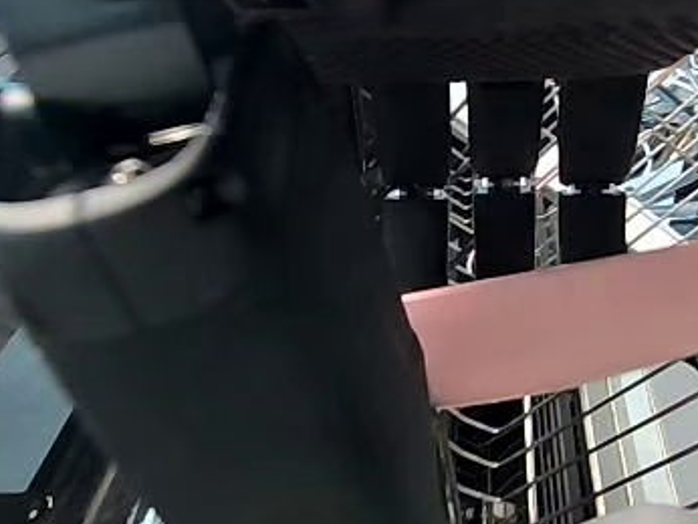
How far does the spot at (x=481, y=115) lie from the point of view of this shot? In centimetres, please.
12.9
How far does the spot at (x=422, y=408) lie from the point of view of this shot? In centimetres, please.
7.3
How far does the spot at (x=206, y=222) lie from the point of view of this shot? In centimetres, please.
5.0
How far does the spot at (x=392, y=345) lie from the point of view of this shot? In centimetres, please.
6.6
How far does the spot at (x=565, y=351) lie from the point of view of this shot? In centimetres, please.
10.5
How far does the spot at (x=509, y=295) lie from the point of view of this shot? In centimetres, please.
10.1
